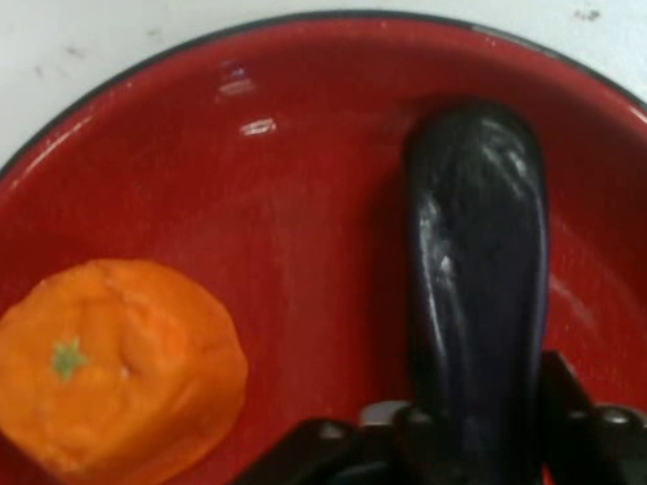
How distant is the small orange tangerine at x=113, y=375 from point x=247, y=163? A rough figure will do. 8 centimeters.
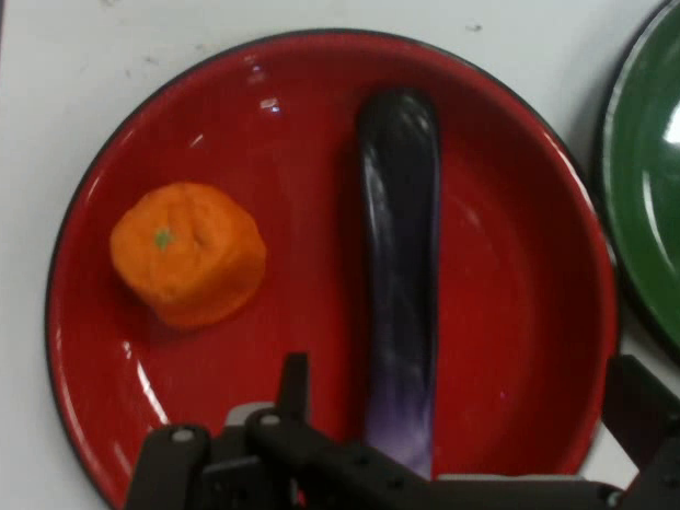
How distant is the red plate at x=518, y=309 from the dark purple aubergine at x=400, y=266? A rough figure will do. 6 centimeters.
